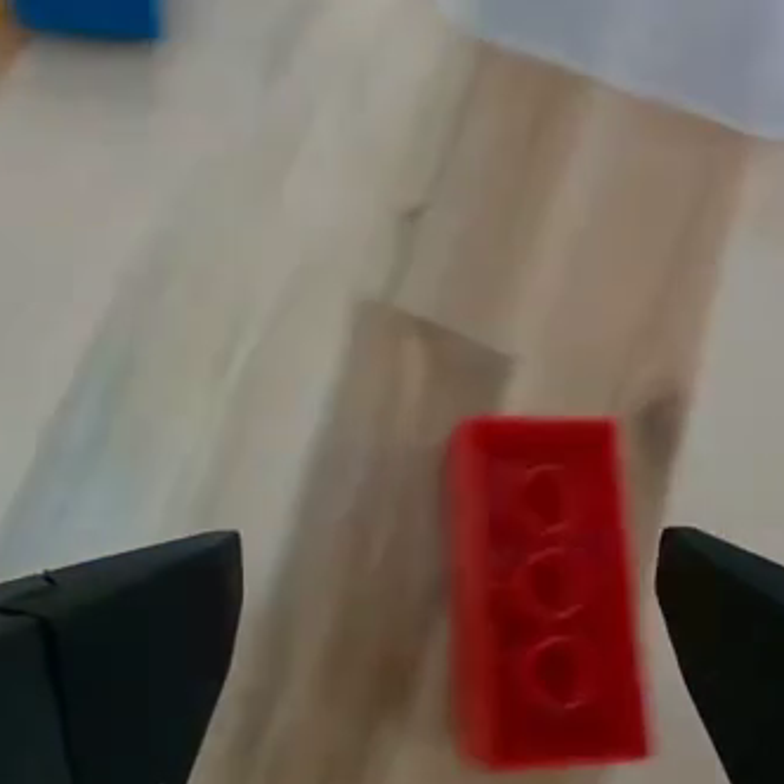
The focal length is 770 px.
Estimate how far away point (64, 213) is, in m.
0.170
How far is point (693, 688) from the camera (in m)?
0.097
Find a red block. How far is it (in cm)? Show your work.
Pixel: (549, 589)
Opposite edges: (527, 417), (554, 766)
Size in pixels = √((554 - 527)² + (766 - 417)²) = 350 px
True size ≈ 6.6 cm
Depth = focal length × true size / size in pixels = 770 × 6.6 / 350 = 14.5 cm
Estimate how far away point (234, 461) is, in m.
0.163
